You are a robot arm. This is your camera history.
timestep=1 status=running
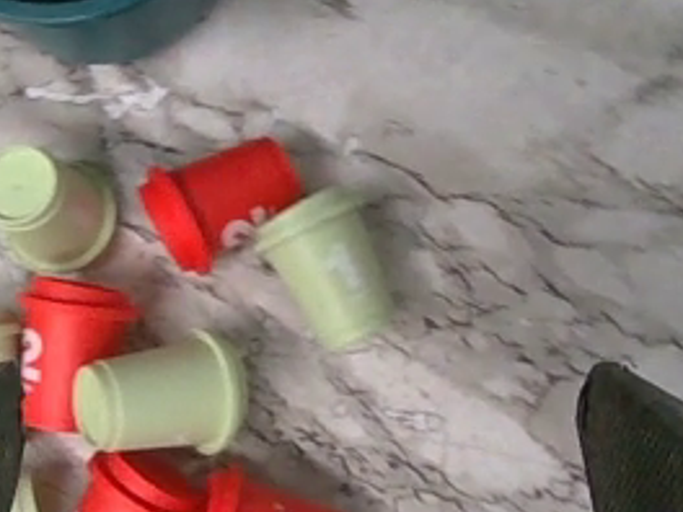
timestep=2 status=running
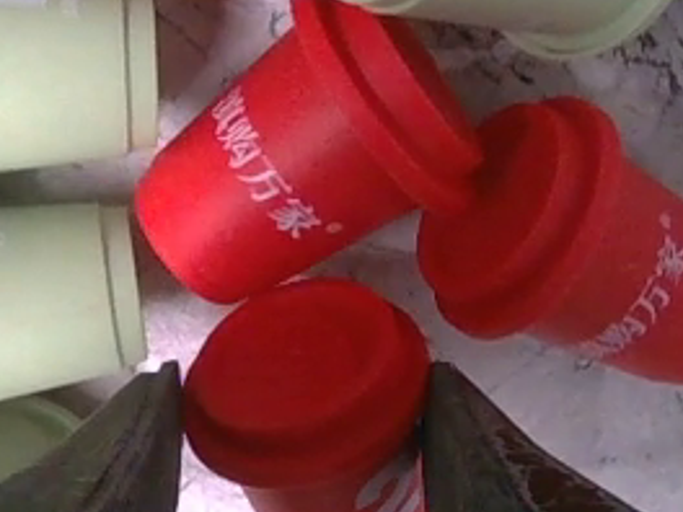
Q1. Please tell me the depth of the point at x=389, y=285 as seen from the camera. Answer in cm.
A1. 16.9 cm.

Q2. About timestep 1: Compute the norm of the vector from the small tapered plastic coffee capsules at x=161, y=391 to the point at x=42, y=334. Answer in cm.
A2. 4.1 cm.

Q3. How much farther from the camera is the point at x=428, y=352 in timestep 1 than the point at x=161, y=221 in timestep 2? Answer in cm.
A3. 17.6 cm.

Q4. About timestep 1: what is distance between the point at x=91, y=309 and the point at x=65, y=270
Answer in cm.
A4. 3.4 cm.

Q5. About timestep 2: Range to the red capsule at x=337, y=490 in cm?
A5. 13.3 cm.

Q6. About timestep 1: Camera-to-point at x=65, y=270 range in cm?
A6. 31.7 cm.

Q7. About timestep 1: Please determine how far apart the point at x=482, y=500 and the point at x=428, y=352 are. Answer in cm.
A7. 4.8 cm.

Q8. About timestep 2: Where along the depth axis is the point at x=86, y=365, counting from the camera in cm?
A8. 14.6 cm.

